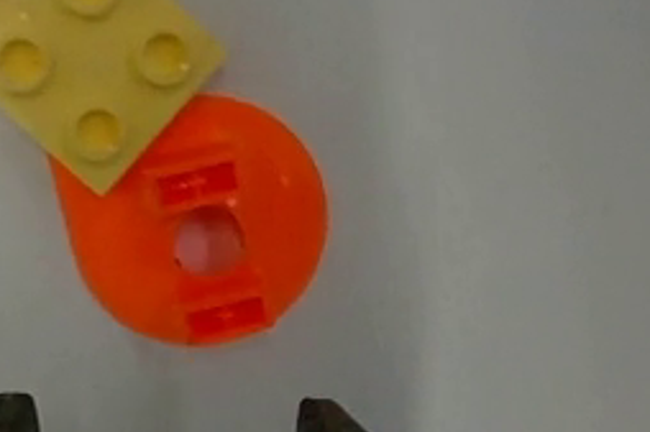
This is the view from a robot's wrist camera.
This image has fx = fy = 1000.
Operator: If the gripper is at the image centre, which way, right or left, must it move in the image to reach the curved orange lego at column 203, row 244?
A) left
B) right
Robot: A
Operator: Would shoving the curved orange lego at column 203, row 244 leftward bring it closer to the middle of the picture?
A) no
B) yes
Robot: A
